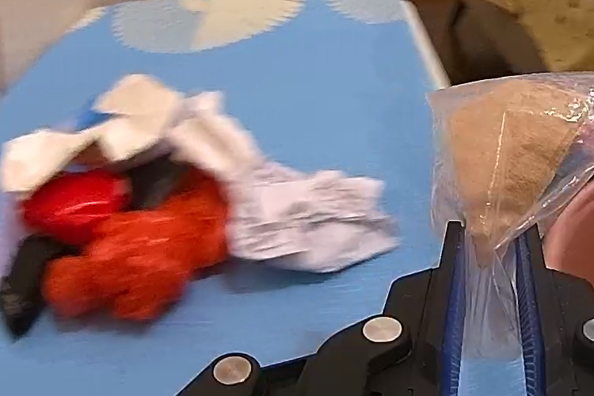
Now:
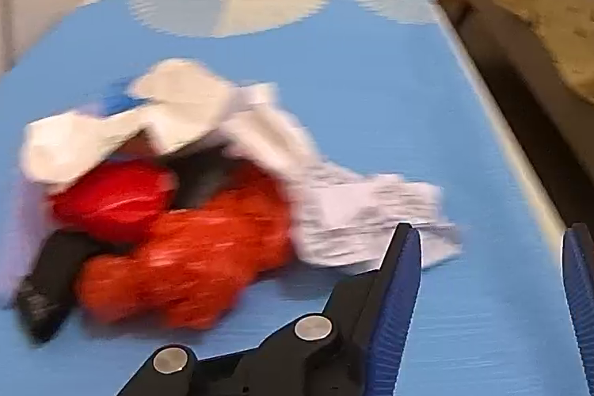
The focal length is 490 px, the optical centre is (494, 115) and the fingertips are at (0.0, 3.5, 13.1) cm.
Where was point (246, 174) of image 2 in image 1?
[192, 177]
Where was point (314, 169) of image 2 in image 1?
[256, 170]
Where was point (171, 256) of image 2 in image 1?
[111, 251]
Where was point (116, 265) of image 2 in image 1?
[72, 263]
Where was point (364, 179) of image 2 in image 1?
[305, 176]
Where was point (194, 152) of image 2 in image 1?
[148, 159]
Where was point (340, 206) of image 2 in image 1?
[277, 202]
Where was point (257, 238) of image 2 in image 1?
[196, 235]
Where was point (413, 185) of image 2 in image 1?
[353, 180]
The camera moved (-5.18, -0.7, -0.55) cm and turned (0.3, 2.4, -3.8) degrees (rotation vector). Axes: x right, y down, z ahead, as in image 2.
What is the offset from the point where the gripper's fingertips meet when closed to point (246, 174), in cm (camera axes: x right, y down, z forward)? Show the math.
Same point in image 1: (192, 177)
Lens distortion: too large to triangulate
Depth ≈ 24.6 cm
Right of the camera ≈ -13.8 cm
Down from the camera ≈ 3.3 cm
From the fingertips = (right, down, depth) − fingertips = (-13.8, 3.3, 24.6) − (0.0, 3.5, 13.1) = (-13.8, -0.2, 11.5) cm
Between the fingers? no
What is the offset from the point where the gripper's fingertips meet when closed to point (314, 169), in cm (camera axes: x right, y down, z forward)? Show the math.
Same point in image 1: (256, 170)
Lens distortion: too large to triangulate
Depth ≈ 26.8 cm
Right of the camera ≈ -10.4 cm
Down from the camera ≈ 3.2 cm
From the fingertips = (right, down, depth) − fingertips = (-10.4, 3.2, 26.8) − (0.0, 3.5, 13.1) = (-10.4, -0.3, 13.7) cm
Between the fingers? no
